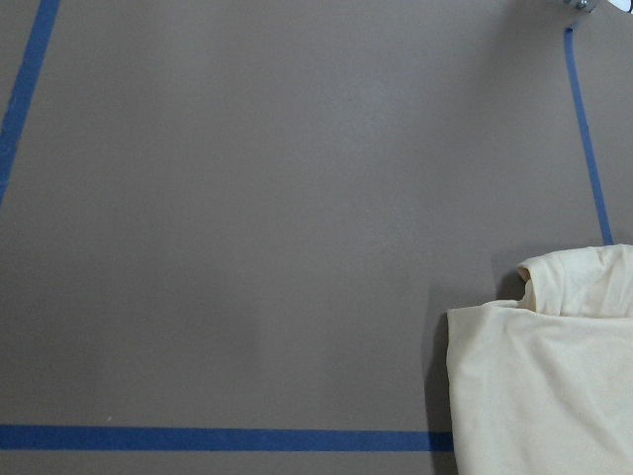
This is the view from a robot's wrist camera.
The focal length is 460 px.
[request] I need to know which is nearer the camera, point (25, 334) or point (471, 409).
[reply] Point (25, 334)
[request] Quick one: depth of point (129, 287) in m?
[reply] 0.227 m
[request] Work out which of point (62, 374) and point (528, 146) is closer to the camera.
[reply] Point (62, 374)
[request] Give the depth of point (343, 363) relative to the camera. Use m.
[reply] 0.250 m
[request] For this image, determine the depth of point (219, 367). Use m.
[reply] 0.229 m
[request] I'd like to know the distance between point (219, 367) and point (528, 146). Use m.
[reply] 0.277 m
